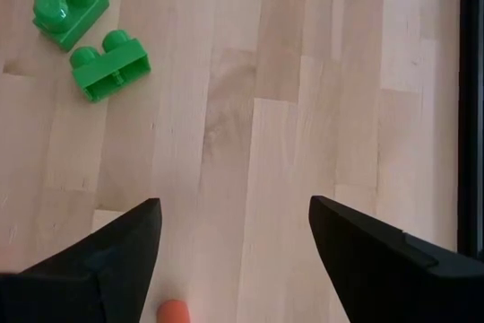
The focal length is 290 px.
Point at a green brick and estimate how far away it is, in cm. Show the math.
Position in the image: (105, 72)
Endpoints: (75, 81), (141, 47)
Size in the image = √((141 − 75)² + (81 − 47)²) = 74 px
Actual size ≈ 6.2 cm
Depth = focal length × actual size / size in the image = 290 × 6.2 / 74 = 24.3 cm
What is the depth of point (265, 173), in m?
0.288
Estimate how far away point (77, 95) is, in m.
0.269
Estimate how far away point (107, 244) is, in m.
0.070
